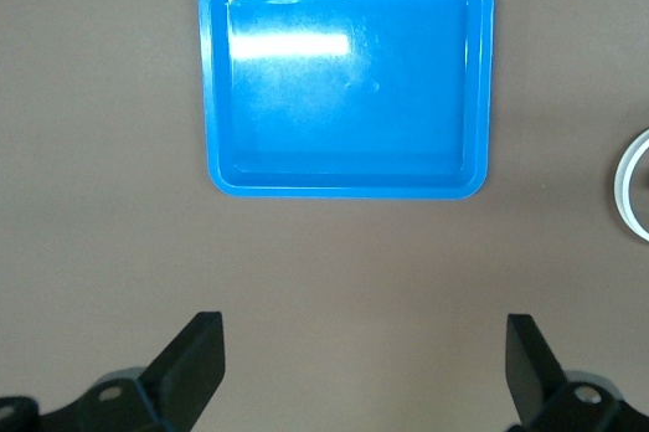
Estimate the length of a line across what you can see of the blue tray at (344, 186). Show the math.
Real size ≈ 33.4 cm
Edges: (204, 83), (490, 83)
Apparent size = 490 − 204 = 286 px
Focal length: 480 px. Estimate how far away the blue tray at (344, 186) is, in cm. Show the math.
Distance = focal length × real size / apparent size = 480 × 33.4 / 286 = 56.1 cm
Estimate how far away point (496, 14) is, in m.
0.568
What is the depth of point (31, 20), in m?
0.570
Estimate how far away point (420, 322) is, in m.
0.639
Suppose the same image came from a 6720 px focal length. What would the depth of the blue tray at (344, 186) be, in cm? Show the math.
Distance = focal length × real size / apparent size = 6720 × 33.4 / 286 = 784.8 cm
